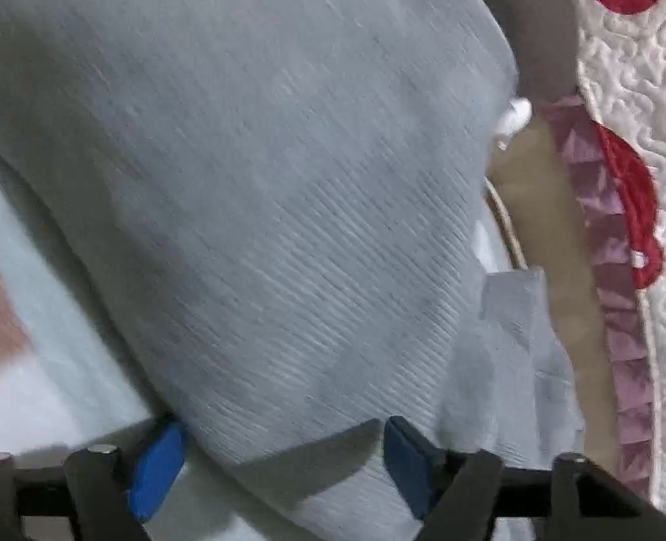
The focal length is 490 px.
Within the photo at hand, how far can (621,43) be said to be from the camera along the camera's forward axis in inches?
15.53

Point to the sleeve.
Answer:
(248, 222)

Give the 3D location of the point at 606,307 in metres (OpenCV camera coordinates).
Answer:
(0.317, 0.035, 0.503)

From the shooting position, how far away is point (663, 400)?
48.9 centimetres

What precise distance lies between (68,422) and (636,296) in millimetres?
551

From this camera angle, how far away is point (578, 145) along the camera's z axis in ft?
1.515

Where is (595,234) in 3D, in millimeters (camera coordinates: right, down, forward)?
(285, -43, 476)

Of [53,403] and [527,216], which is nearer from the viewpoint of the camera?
[53,403]

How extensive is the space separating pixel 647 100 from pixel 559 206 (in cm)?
15.9

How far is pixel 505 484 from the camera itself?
0.090m

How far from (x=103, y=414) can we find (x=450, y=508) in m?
0.107

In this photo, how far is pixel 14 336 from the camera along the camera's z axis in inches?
4.57

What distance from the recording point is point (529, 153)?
19.58 inches

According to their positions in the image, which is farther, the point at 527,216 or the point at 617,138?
the point at 527,216

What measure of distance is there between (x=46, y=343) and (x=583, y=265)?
0.527 metres

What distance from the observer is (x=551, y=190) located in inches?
19.55

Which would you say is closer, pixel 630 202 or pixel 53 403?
pixel 53 403

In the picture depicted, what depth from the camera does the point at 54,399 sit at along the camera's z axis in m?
0.121
